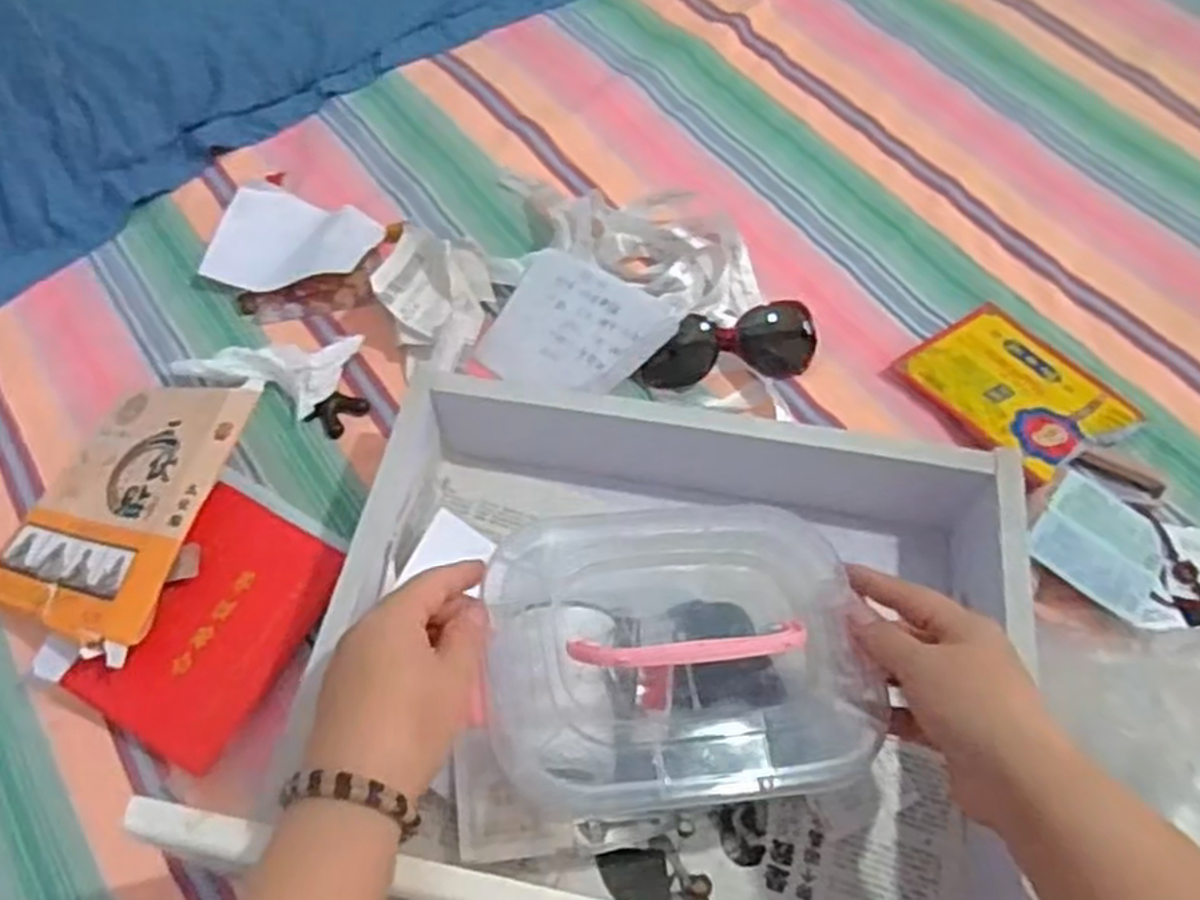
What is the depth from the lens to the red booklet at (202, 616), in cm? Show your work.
Edge pixels: (287, 519), (127, 734)
Actual size parallel to the image plane ≈ 17.1 cm
Size in pixels = √((287 - 127)² + (734 - 519)²) = 268 px
Focal length ≈ 910 px
Depth = focal length · actual size / size in pixels = 910 · 17.1 / 268 = 58.1 cm
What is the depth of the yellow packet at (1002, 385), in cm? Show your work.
Edge pixels: (894, 364), (1140, 420)
Actual size parallel to the image plane ≈ 18.4 cm
Size in pixels = √((1140 - 894)² + (420 - 364)²) = 252 px
Depth = focal length · actual size / size in pixels = 910 · 18.4 / 252 = 66.4 cm
